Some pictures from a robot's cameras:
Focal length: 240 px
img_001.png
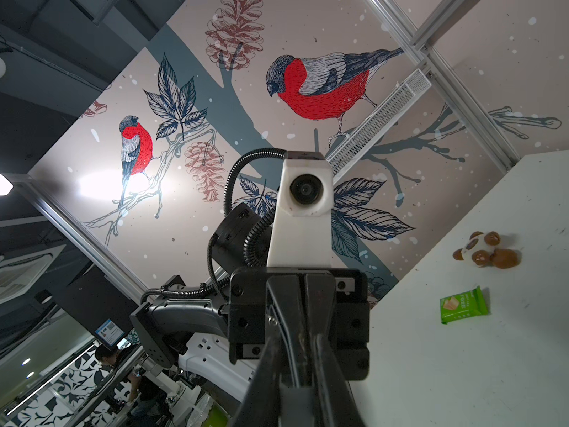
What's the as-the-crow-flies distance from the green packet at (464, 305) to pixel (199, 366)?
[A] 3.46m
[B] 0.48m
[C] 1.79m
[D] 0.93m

[B]

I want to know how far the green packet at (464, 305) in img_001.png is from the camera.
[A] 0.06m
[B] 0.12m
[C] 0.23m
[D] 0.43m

[D]

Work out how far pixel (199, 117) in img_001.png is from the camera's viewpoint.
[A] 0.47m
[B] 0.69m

[B]

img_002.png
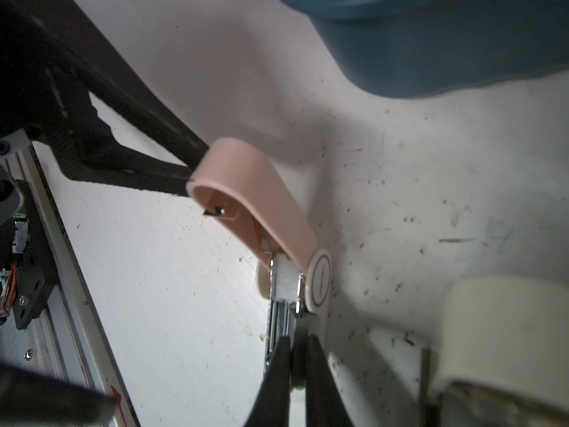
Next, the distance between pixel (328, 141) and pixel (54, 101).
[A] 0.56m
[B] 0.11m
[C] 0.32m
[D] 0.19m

[B]

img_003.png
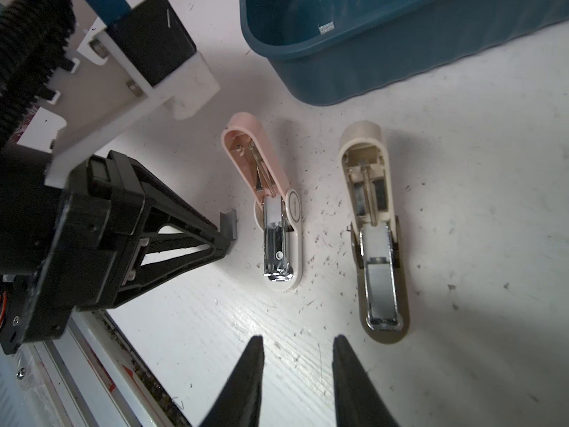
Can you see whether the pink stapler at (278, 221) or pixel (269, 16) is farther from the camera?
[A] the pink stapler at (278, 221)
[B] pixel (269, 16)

[B]

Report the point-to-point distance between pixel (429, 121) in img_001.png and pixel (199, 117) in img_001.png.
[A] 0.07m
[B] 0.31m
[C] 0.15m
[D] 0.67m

[D]

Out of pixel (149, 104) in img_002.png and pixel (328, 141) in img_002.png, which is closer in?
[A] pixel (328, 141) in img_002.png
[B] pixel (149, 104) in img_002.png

[B]

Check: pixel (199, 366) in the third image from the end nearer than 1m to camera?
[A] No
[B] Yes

[B]

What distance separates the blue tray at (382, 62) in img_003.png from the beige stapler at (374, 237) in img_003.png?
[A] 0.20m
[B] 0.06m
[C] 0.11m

[C]

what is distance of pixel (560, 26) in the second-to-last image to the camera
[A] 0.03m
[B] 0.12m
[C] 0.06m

[C]

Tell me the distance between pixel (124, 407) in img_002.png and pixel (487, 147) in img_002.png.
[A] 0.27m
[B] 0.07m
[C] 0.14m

[A]

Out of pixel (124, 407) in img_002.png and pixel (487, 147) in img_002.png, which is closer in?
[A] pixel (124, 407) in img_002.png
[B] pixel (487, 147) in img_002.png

[B]

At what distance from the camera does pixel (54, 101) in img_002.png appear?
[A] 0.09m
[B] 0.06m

[A]

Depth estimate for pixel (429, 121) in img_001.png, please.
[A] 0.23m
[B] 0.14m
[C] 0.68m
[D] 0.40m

[C]

